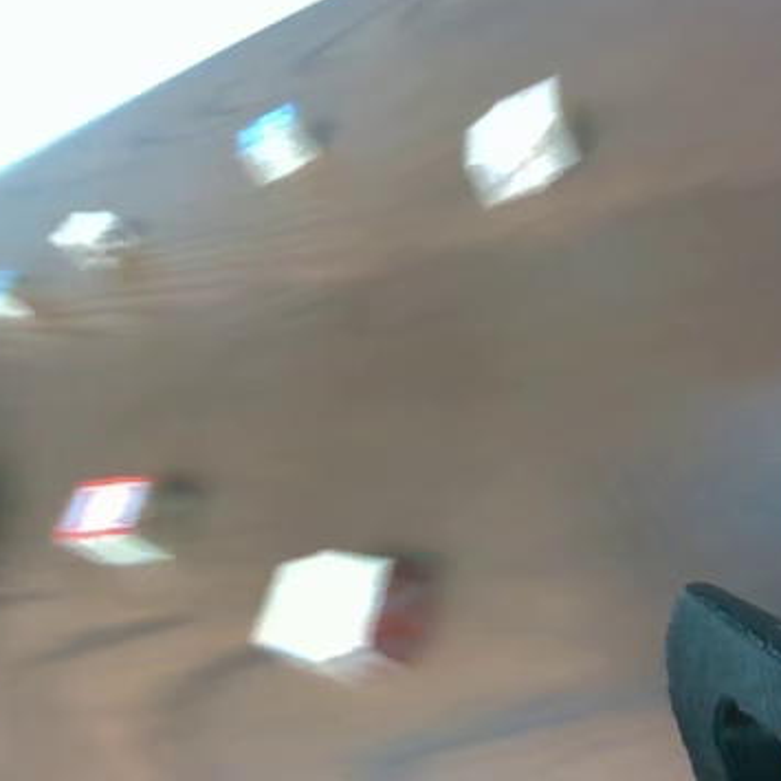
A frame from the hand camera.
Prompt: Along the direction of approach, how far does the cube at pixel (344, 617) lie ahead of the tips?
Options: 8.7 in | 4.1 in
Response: 4.1 in

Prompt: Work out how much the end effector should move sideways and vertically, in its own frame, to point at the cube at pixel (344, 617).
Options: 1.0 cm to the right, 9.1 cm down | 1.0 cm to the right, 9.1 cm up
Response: 1.0 cm to the right, 9.1 cm down

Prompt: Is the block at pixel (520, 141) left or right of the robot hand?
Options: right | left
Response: right

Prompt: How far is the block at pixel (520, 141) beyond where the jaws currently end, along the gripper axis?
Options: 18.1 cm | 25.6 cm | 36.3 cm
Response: 25.6 cm

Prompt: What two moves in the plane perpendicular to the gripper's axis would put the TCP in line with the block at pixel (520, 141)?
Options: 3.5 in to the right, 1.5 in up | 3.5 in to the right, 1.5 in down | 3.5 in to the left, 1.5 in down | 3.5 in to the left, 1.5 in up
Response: 3.5 in to the right, 1.5 in up

